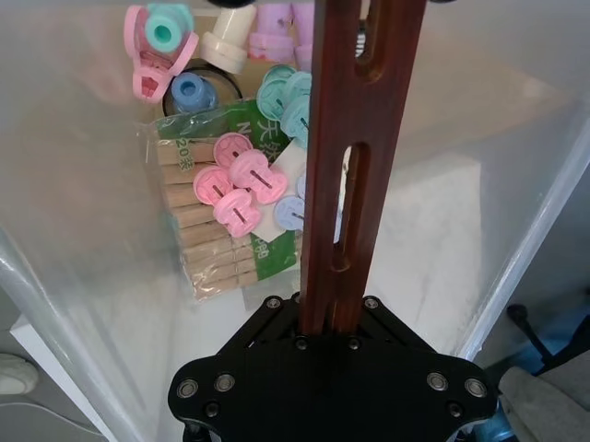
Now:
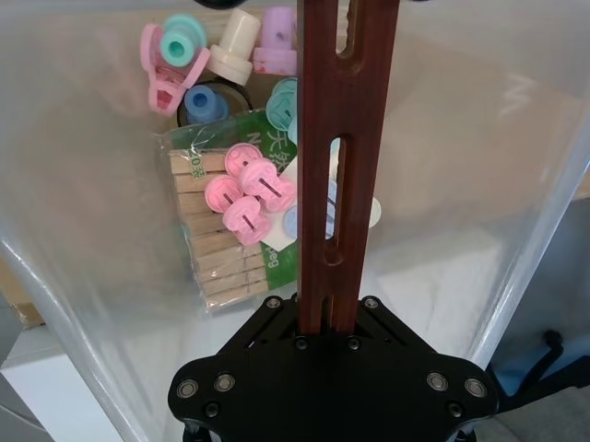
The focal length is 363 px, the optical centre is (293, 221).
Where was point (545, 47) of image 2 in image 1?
out of view
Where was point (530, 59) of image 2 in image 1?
out of view
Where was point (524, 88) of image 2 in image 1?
out of view
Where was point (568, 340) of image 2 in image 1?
out of view
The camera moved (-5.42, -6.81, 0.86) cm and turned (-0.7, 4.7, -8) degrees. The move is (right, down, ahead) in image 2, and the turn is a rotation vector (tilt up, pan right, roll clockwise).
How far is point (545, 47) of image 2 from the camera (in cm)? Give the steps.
Same point in image 1: out of view, so can't triangulate
Depth ≈ 32.8 cm
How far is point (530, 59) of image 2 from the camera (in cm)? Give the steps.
Same point in image 1: out of view, so can't triangulate
Depth ≈ 33.0 cm
